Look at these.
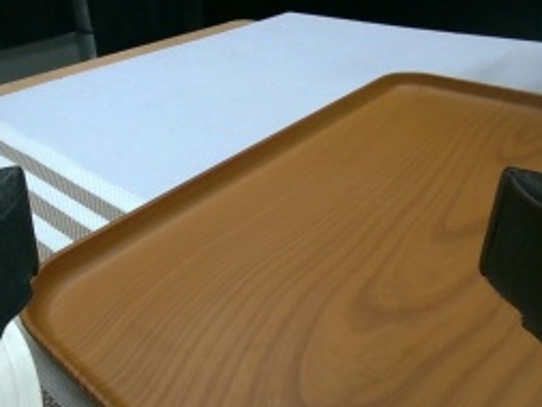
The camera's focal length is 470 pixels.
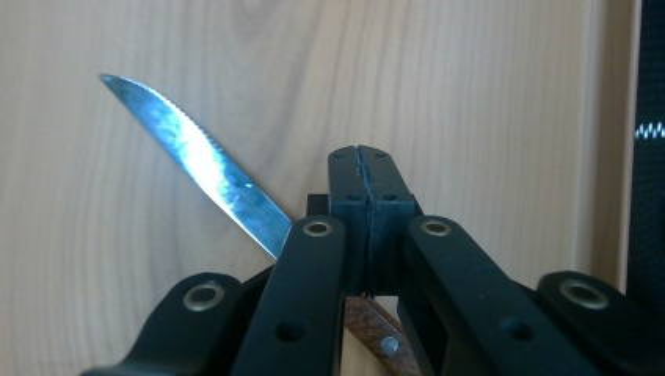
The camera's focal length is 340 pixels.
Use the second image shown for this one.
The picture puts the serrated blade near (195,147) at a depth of 13 centimeters.
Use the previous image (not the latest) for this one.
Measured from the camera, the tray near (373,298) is 20 centimeters away.
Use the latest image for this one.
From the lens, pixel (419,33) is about 13 centimeters away.
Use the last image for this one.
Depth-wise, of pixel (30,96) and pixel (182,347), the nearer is pixel (182,347).
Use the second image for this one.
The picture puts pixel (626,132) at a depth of 12 centimeters.
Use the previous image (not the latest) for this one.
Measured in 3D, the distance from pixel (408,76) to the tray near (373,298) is 28 centimeters.
